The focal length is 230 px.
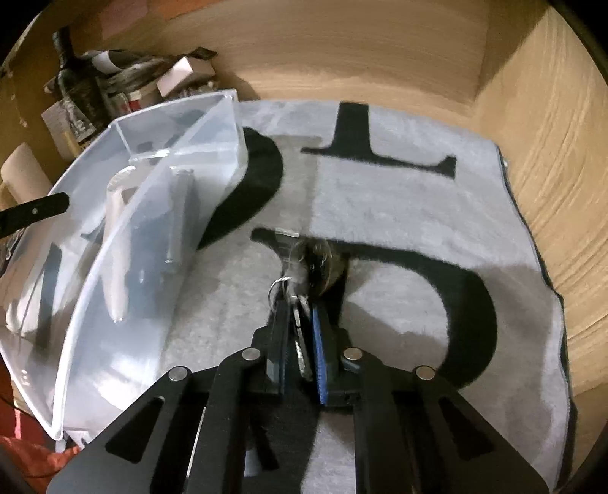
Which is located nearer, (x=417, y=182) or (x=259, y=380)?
(x=259, y=380)

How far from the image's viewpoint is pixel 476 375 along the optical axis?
3.76 inches

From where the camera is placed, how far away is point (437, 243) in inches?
5.99

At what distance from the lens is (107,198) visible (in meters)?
0.154

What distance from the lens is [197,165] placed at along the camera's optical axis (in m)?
0.142

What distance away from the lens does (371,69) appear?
0.850 feet

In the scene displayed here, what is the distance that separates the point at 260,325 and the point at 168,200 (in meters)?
0.089

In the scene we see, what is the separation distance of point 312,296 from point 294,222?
6.8 cm

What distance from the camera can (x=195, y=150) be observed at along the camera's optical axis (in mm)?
135

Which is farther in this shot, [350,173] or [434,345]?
[350,173]

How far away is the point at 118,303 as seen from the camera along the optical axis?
8.3cm

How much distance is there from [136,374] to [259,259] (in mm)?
110

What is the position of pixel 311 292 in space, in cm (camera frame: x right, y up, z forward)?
(0.7, -2.1, 11.9)

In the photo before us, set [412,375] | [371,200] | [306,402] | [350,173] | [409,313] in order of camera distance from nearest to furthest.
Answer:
[412,375] < [306,402] < [409,313] < [371,200] < [350,173]

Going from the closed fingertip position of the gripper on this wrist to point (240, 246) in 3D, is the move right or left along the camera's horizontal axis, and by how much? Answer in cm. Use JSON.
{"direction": "left", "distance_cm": 4.1}

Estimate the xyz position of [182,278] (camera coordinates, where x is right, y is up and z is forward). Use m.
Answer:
(-0.079, -0.018, 0.146)

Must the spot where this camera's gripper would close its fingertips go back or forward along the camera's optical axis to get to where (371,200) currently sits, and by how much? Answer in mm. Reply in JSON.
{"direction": "forward", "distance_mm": 50}

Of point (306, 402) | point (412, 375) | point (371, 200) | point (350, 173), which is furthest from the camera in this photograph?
point (350, 173)

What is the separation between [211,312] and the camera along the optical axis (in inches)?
5.28

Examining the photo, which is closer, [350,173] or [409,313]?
[409,313]

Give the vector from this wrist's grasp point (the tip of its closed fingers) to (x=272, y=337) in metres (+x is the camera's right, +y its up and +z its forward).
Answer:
(-0.011, 0.003, -0.042)

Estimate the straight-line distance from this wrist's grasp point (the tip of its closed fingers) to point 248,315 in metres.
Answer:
0.030

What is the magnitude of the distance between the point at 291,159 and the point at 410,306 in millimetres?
169

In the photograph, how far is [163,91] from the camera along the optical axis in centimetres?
26.1

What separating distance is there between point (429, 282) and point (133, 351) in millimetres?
183

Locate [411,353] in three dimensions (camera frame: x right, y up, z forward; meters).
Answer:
(0.064, -0.057, 0.111)

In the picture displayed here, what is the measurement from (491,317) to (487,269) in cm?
3.9
